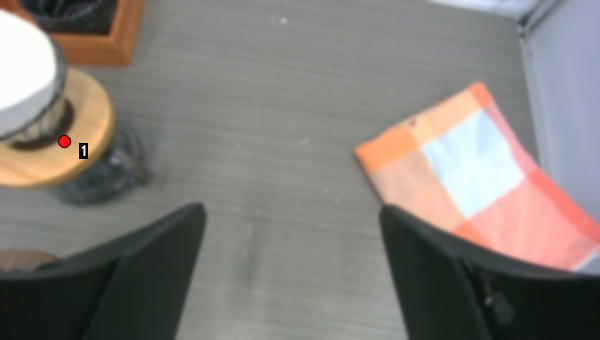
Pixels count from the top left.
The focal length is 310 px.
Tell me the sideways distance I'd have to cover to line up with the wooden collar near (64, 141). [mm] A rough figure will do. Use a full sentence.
The side-to-side move that centers the gripper on the wooden collar near (64, 141) is 197 millimetres to the left.
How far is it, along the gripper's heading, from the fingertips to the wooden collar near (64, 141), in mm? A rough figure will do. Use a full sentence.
Ignoring sideways offset, the wooden collar near (64, 141) is ahead of the fingertips along the gripper's pointing direction by 107 millimetres.
